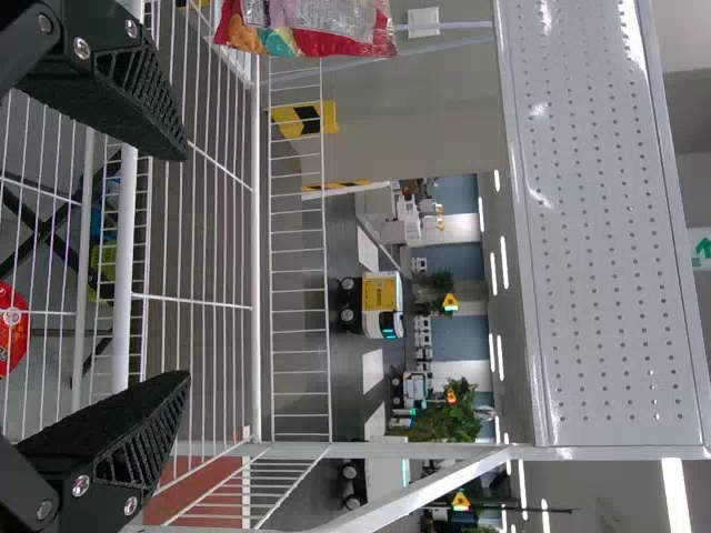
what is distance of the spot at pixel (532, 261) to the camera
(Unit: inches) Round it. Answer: 21 inches
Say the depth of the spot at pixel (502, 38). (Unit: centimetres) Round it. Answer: 58 centimetres
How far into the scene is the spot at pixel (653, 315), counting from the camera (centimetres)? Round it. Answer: 50 centimetres
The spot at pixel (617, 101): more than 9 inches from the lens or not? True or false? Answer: True
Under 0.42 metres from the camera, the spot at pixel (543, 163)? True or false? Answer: False
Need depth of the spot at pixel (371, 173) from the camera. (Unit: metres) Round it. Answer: 2.28 metres
